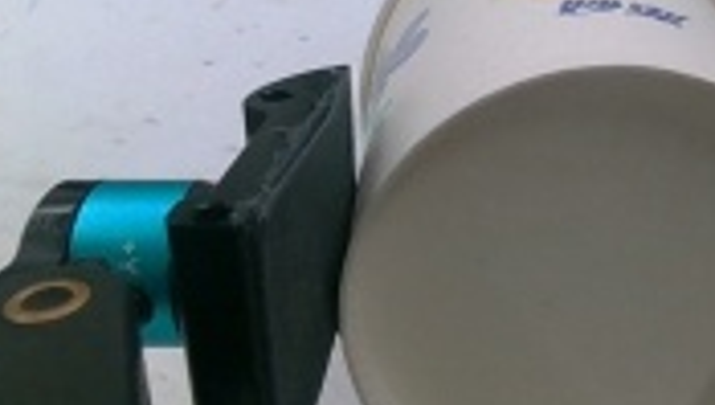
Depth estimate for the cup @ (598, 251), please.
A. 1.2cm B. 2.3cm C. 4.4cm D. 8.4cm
D
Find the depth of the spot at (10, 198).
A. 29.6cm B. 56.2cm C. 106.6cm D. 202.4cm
A
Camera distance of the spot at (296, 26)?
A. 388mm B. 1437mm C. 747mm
A
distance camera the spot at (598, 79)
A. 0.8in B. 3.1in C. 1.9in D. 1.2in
B
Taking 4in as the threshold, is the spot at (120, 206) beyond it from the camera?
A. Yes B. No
B
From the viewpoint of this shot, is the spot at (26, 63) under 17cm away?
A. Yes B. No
B
